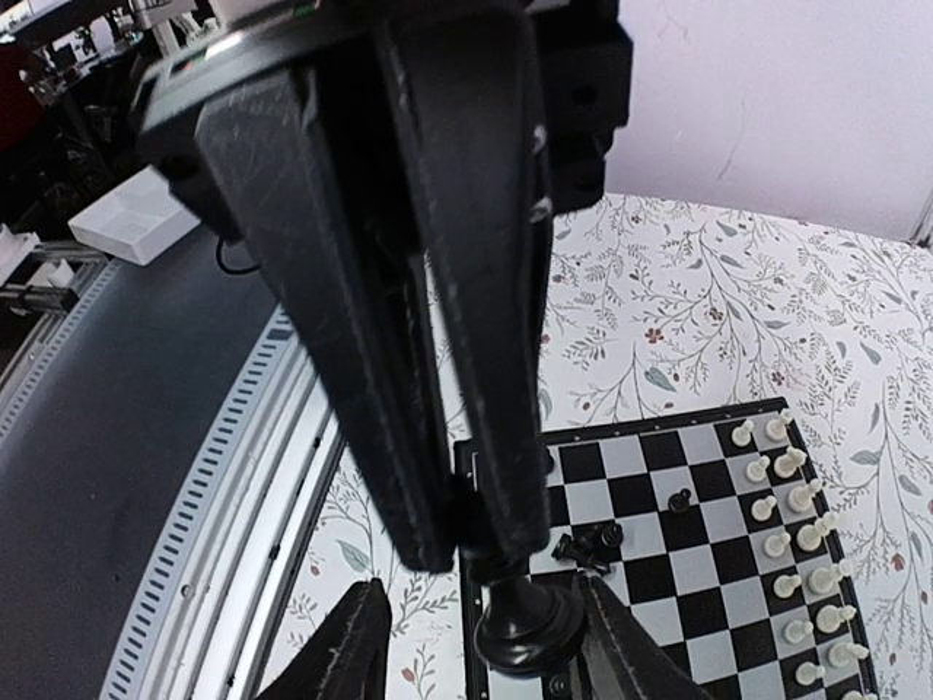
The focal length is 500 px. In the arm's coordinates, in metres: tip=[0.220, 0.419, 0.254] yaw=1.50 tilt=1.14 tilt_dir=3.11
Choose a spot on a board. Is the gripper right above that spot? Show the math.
Board: pixel (694, 575)
Going straight down, the gripper lands at: (475, 601)
Offset right in the image ~ 0.132 m
Offset up in the image ~ 0.046 m
Image right, in the arm's axes = (cos(yaw), sin(yaw)) = (cos(1.50), sin(1.50)) = (0.071, 0.997)
Image up, in the arm's axes = (-sin(yaw), cos(yaw)) = (-0.997, 0.071)
Move = offset right * image right + offset up * image up = 0.132 * (0.071, 0.997) + 0.046 * (-0.997, 0.071) = (-0.036, 0.135) m
New position = tip + move = (0.220, 0.419) + (-0.036, 0.135) = (0.184, 0.554) m
Distance to move = sqrt((-0.036)**2 + 0.135**2) = 0.140 m
Lined up (within 0.02 m)? 0.140 >= 0.02, so no
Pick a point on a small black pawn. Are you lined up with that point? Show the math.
Small black pawn: pixel (678, 503)
Going straight down, the gripper lands at: (475, 601)
Offset right in the image ~ 0.128 m
Offset up in the image ~ 0.098 m
Image right, in the arm's axes = (cos(yaw), sin(yaw)) = (cos(1.50), sin(1.50)) = (0.071, 0.997)
Image up, in the arm's axes = (-sin(yaw), cos(yaw)) = (-0.997, 0.071)
Move = offset right * image right + offset up * image up = 0.128 * (0.071, 0.997) + 0.098 * (-0.997, 0.071) = (-0.089, 0.135) m
New position = tip + move = (0.220, 0.419) + (-0.089, 0.135) = (0.131, 0.554) m
Distance to move = sqrt((-0.089)**2 + 0.135**2) = 0.162 m
Lined up (within 0.02 m)? 0.162 >= 0.02, so no
